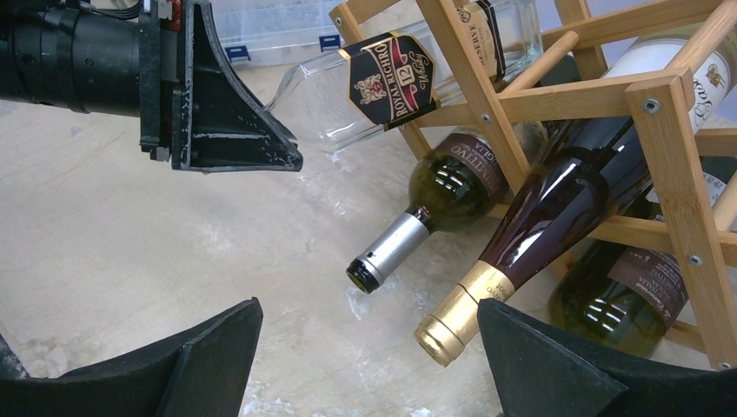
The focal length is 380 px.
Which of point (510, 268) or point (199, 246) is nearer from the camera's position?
point (510, 268)

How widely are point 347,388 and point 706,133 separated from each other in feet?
1.158

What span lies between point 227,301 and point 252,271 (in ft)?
0.123

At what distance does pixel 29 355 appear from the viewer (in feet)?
1.157

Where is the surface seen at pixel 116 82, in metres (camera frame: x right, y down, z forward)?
(-0.147, -0.074, 0.212)

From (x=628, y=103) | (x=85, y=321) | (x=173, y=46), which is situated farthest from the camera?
(x=85, y=321)

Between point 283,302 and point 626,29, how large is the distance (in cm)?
36.4

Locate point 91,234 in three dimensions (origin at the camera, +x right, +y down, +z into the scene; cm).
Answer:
(-30.9, 2.4, 40.6)

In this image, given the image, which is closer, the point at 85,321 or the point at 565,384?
the point at 565,384

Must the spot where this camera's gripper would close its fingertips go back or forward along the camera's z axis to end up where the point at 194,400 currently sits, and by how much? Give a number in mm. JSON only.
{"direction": "back", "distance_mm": 57}

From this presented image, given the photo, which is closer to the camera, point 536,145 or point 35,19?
point 35,19

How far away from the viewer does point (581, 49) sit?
11.85 inches

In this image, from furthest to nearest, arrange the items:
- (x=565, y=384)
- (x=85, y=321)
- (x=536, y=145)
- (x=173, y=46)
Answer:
(x=85, y=321), (x=536, y=145), (x=173, y=46), (x=565, y=384)

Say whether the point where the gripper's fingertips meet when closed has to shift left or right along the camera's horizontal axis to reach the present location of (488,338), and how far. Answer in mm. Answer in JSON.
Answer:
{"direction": "right", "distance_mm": 42}

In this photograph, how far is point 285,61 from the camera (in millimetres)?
505

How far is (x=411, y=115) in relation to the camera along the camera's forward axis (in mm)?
277

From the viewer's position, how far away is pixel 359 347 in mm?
351

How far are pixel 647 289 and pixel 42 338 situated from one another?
524 mm

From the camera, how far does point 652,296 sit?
255 mm

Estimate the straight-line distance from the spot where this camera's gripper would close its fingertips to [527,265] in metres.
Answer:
0.126

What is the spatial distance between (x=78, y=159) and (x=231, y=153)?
32.8 centimetres

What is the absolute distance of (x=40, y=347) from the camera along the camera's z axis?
35.5 cm

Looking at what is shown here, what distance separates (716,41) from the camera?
0.188 meters

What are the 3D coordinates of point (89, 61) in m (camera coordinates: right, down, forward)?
(-0.157, -0.084, 0.205)

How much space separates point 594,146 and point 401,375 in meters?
0.245

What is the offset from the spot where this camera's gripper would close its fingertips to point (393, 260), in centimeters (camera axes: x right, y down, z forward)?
(1.6, 0.1, 14.7)

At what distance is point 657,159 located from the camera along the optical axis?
7.78 inches
